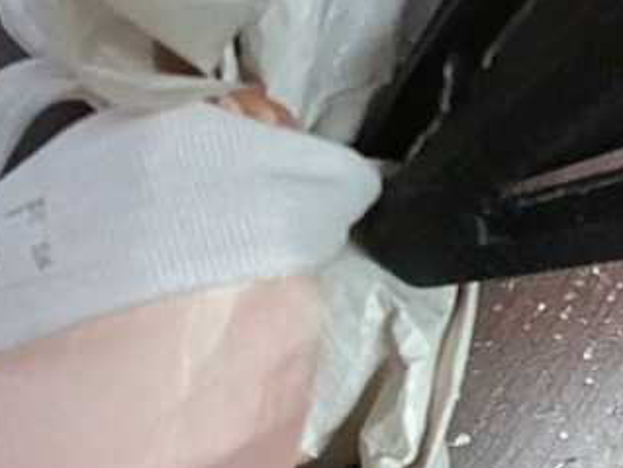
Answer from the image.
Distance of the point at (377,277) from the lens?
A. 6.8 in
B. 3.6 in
B
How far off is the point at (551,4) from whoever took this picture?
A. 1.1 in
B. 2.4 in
B
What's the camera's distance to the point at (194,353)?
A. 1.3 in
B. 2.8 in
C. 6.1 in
B
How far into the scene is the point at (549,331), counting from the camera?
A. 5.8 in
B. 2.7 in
A
